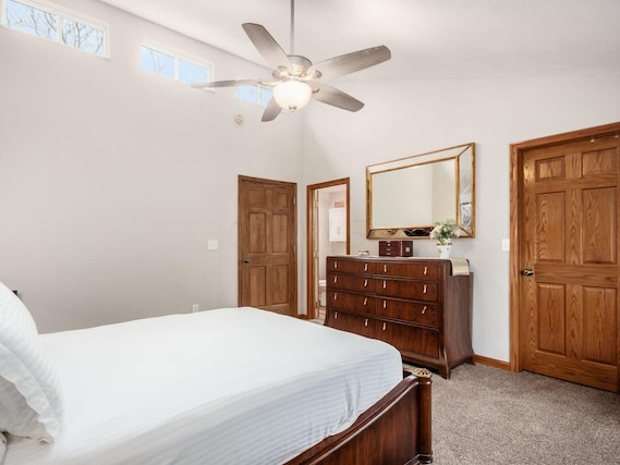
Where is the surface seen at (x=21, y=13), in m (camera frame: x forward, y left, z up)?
(3.05, 2.61, 1.98)

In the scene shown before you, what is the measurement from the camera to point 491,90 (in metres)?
3.38

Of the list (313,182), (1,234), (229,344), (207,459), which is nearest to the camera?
(207,459)

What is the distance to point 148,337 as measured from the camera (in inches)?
72.6

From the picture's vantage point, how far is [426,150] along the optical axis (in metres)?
3.87

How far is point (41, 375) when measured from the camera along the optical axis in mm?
976

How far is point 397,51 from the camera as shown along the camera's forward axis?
126 inches

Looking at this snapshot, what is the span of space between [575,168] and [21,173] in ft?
15.7

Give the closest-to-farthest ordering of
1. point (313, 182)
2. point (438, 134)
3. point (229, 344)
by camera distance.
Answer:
point (229, 344), point (438, 134), point (313, 182)

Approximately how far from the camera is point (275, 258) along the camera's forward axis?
5026 millimetres

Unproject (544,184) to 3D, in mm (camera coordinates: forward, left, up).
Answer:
(3166, -2067, 424)

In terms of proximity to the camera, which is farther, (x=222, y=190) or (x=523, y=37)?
(x=222, y=190)

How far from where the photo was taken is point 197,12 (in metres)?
3.35

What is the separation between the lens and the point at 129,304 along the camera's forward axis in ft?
11.8

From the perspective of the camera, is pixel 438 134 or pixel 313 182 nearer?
pixel 438 134

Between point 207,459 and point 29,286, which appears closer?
point 207,459

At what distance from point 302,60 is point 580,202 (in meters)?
2.54

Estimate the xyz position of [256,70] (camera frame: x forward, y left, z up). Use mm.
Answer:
(4810, 748, 2255)

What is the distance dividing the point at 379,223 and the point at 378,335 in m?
1.39

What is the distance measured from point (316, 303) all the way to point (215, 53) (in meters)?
3.71

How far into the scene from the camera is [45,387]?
97 centimetres

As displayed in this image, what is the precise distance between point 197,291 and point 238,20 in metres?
2.95

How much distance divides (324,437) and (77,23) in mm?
4210
